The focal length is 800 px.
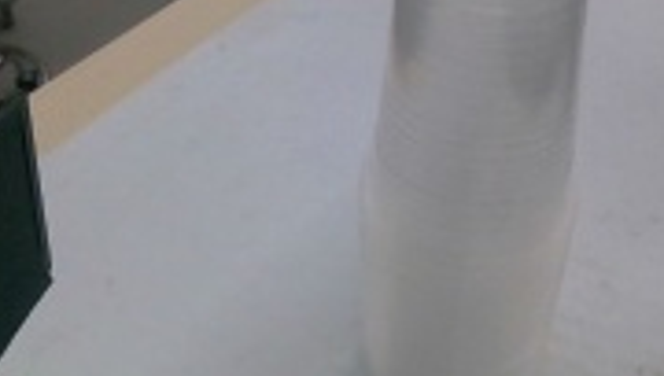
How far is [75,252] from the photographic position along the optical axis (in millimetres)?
363

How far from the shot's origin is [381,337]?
28.2cm

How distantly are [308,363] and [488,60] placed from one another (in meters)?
0.164

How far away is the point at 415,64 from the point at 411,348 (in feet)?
0.348

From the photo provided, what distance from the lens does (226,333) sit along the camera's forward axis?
1.083ft

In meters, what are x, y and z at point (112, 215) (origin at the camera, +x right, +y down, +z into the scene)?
(-0.103, 0.012, 0.379)

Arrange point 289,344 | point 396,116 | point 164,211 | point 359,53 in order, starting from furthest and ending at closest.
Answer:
point 359,53 > point 164,211 > point 289,344 > point 396,116

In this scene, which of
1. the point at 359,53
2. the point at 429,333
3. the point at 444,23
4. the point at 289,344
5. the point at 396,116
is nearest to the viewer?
the point at 444,23

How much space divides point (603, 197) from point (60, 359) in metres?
0.252

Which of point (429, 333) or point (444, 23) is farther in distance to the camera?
point (429, 333)

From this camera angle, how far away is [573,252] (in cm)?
35.9

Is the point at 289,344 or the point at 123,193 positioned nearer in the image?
the point at 289,344

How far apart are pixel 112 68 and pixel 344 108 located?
0.163 metres

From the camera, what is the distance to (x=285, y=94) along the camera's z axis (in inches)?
17.62

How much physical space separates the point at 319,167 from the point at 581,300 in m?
0.140

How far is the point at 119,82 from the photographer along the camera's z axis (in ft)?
1.616

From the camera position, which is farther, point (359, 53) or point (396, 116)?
point (359, 53)

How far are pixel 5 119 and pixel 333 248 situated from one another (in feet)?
0.920

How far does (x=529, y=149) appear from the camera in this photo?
0.220 m

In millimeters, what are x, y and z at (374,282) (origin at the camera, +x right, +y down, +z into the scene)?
(14, 31, 269)

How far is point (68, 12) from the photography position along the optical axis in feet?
5.622

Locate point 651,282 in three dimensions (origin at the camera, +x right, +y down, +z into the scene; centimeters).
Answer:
(13.7, 4.0, 34.6)

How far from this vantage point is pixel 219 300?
0.342m
